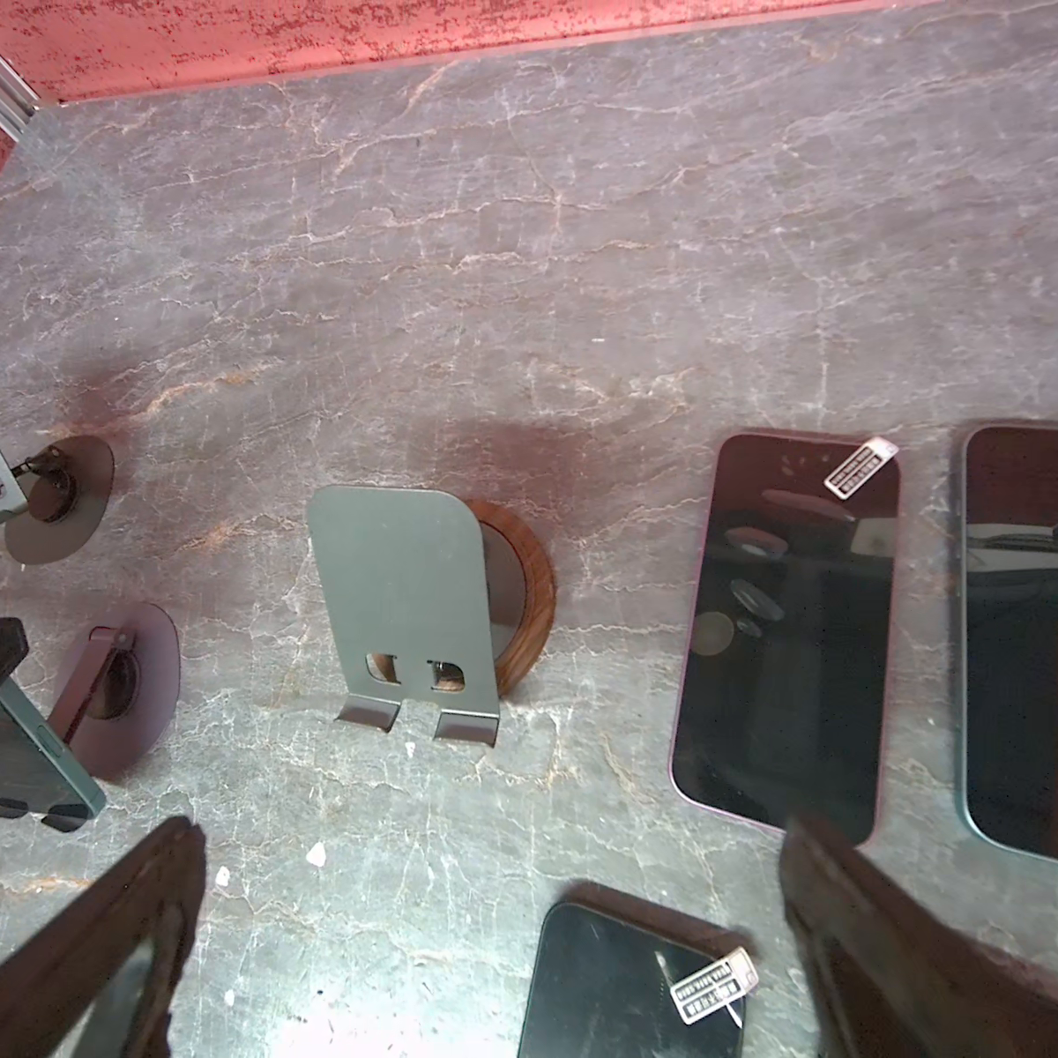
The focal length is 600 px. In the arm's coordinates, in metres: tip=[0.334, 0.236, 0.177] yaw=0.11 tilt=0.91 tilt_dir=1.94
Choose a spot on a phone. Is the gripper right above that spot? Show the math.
Phone: pixel (11, 733)
Spot straight below the gripper: (603, 812)
Gap right in the image ≈ -0.226 m
Gap up in the image ≈ 0.029 m
Image right, in the arm's axes = (cos(yaw), sin(yaw)) = (cos(0.11), sin(0.11)) = (0.994, 0.110)
Image up, in the arm's axes = (-sin(yaw), cos(yaw)) = (-0.110, 0.994)
Move = gap right × image right + gap up × image up = -0.226 × (0.994, 0.110) + 0.029 × (-0.110, 0.994) = (-0.228, 0.004) m
New position = tip + move = (0.334, 0.236) + (-0.228, 0.004) = (0.106, 0.240) m
Length of the move = √((-0.228)² + 0.004²) = 0.228 m
Lined up (within 0.02 m)? 0.228 ≥ 0.02, so no
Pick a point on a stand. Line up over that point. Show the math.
Stand: pixel (130, 676)
Spot straight below the gripper: (603, 812)
Gap right in the image ≈ -0.245 m
Gap up in the image ≈ 0.061 m
Image right, in the arm's axes = (cos(yaw), sin(yaw)) = (cos(0.11), sin(0.11)) = (0.994, 0.110)
Image up, in the arm's axes = (-sin(yaw), cos(yaw)) = (-0.110, 0.994)
Move = gap right × image right + gap up × image up = -0.245 × (0.994, 0.110) + 0.061 × (-0.110, 0.994) = (-0.250, 0.034) m
New position = tip + move = (0.334, 0.236) + (-0.250, 0.034) = (0.084, 0.270) m
Length of the move = √((-0.250)² + 0.034²) = 0.252 m
Lined up before moving (within 0.02 m)? 0.252 ≥ 0.02, so no
